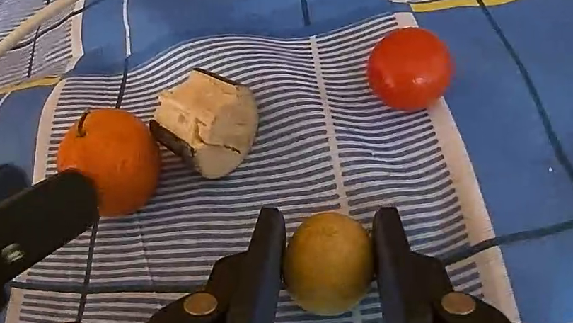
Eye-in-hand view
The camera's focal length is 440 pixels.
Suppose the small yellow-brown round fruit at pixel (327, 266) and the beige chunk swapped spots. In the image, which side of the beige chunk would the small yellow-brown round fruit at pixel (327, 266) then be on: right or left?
left
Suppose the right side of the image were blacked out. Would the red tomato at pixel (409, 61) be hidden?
yes
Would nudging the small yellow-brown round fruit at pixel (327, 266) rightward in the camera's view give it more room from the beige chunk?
yes
